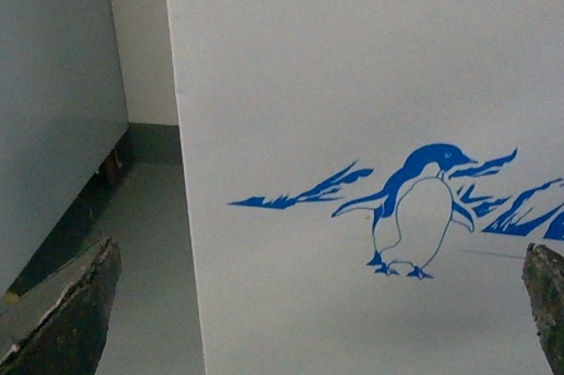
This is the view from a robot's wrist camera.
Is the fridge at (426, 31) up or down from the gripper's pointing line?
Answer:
down
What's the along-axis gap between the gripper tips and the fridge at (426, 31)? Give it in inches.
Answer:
9.2
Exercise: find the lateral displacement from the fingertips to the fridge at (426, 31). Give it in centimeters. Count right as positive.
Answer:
+8.5
